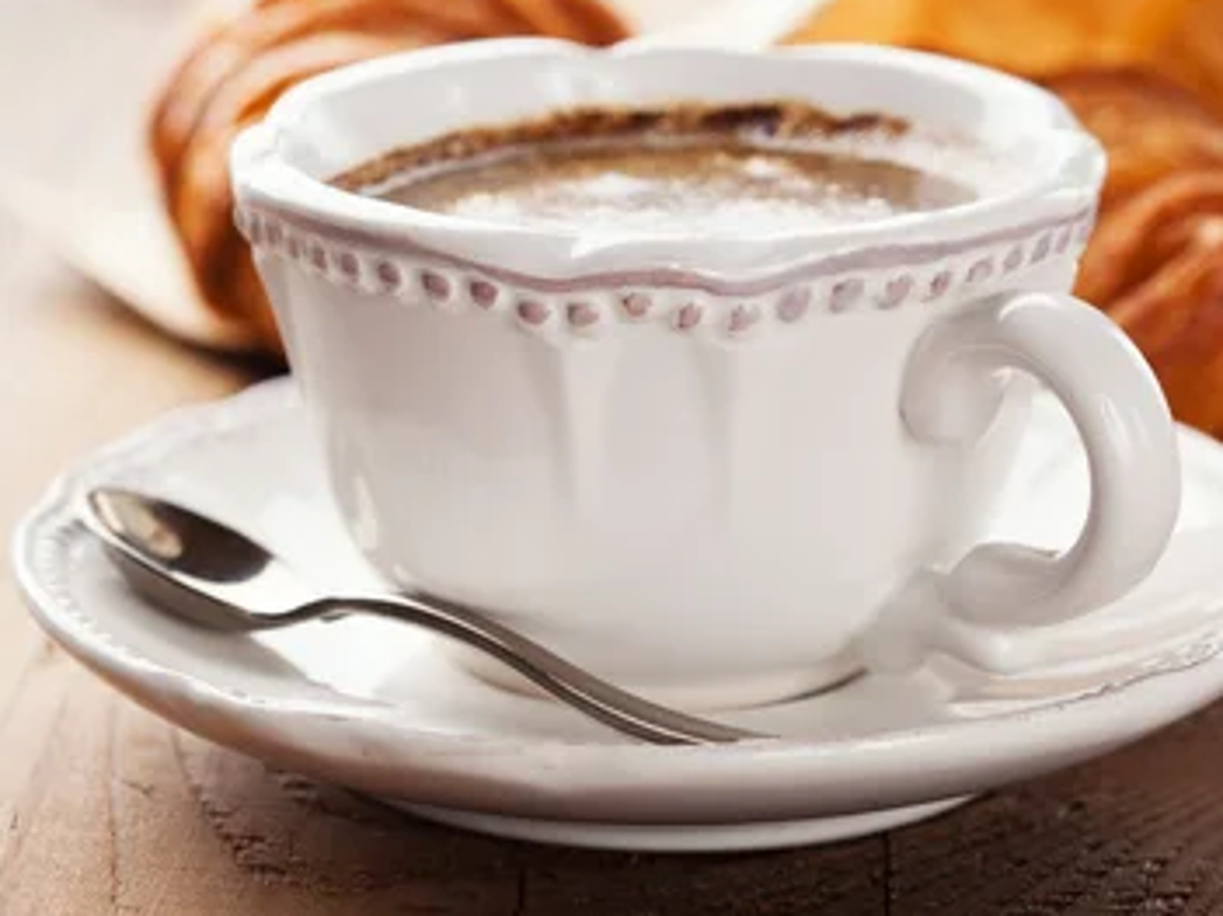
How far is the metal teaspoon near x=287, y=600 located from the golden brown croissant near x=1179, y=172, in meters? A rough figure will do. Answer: 0.17m
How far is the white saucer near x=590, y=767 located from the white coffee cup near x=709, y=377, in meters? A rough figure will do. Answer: 0.05m
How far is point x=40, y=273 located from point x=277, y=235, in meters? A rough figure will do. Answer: 0.23m
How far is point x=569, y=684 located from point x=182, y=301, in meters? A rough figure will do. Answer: 0.21m
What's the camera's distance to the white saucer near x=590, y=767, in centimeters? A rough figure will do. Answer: 52cm
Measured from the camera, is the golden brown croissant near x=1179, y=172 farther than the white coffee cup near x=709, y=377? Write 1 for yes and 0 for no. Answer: 1
